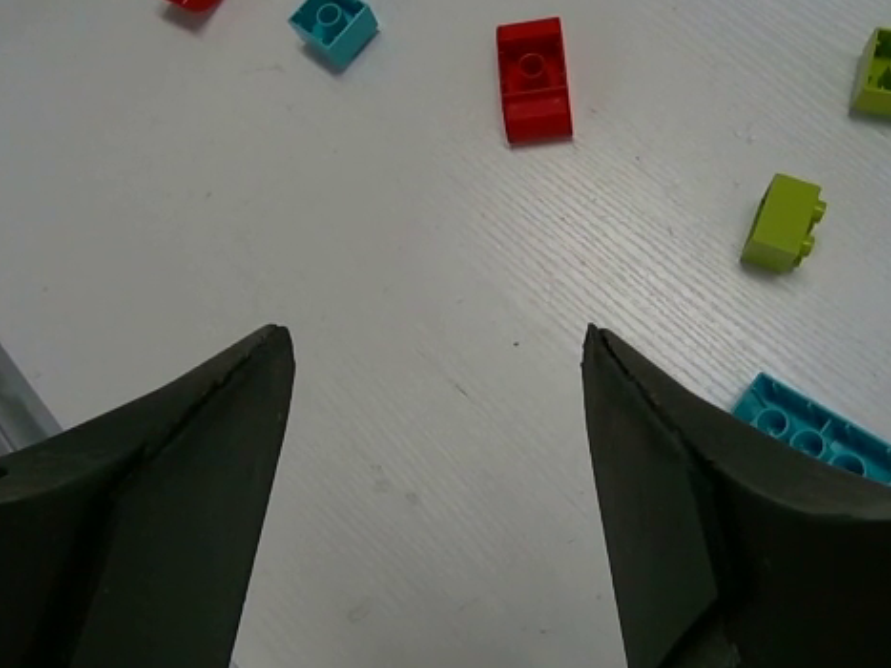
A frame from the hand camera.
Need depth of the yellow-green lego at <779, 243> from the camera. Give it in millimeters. Around 303 mm.
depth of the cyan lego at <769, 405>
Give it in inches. That's 12.1 in.
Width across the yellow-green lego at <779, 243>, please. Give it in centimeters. Roughly 2.2 cm.
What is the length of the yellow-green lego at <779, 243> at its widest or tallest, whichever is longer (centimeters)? 4.0 cm end to end.
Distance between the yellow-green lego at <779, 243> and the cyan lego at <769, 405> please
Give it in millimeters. Estimated: 67 mm.
